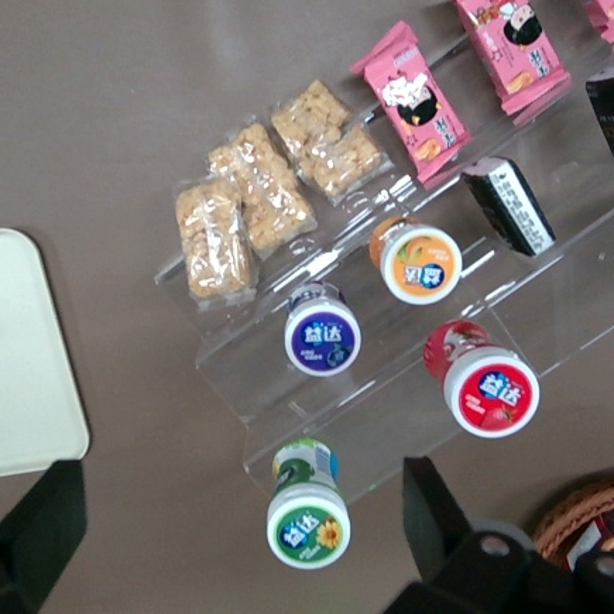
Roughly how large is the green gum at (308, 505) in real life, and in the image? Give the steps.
True span ≈ 9.1 cm
Opposite edges: (308, 439), (308, 569)
Apparent span = 569 − 439 = 130 px
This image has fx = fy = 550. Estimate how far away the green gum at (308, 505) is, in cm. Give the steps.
Depth = focal length × true span / apparent span = 550 × 9.1 / 130 = 38.5 cm
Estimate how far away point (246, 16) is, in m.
0.504
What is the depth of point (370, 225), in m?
0.536
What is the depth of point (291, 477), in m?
0.378
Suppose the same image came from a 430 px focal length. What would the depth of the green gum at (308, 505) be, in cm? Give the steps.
Depth = focal length × true span / apparent span = 430 × 9.1 / 130 = 30.1 cm
